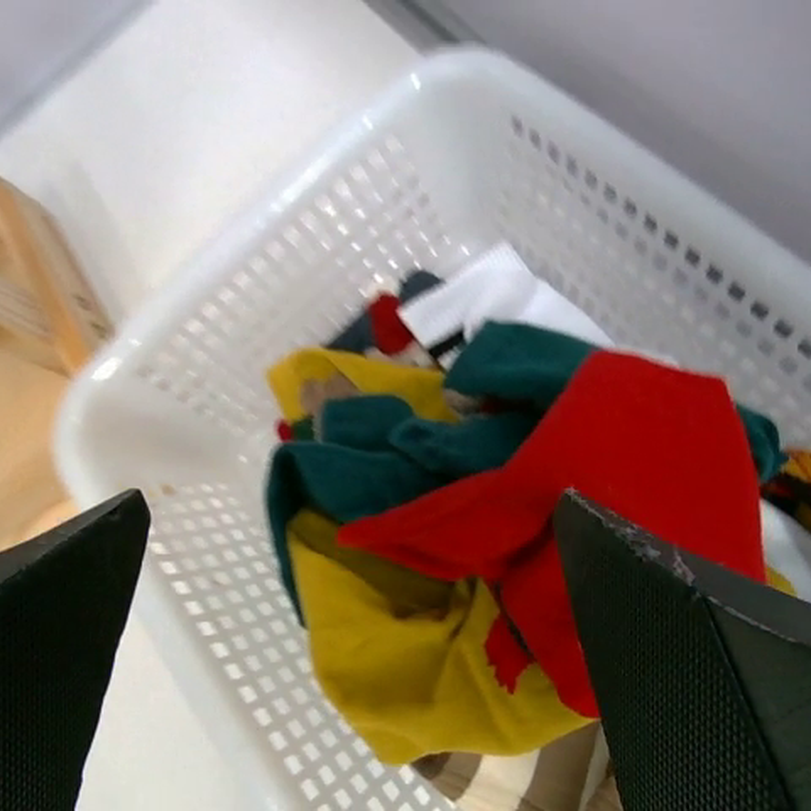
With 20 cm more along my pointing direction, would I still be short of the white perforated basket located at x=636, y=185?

no

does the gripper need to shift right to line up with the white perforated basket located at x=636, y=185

yes

